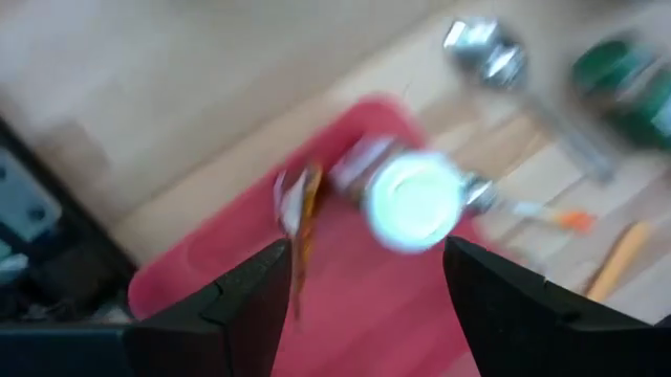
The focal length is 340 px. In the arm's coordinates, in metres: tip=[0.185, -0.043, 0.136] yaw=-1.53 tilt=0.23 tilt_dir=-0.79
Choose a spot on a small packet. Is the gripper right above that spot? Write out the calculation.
Small packet: at (297, 205)
Going straight down, the gripper lands at: (318, 179)
Offset right in the picture ≈ -0.018 m
Offset up in the picture ≈ -0.013 m
Picture right, in the arm's axes = (cos(yaw), sin(yaw)) = (cos(-1.53), sin(-1.53)) = (0.041, -0.999)
Picture up, in the arm's axes = (-sin(yaw), cos(yaw)) = (0.999, 0.041)
Move = offset right · picture right + offset up · picture up = -0.018 · (0.041, -0.999) + (-0.013) · (0.999, 0.041) = (-0.014, 0.017) m
Target = tip + move = (0.185, -0.043) + (-0.014, 0.017) = (0.171, -0.026) m
Distance to move = √((-0.014)² + 0.017²) = 0.022 m
Lined up (within 0.02 m)? 0.022 ≥ 0.02, so no
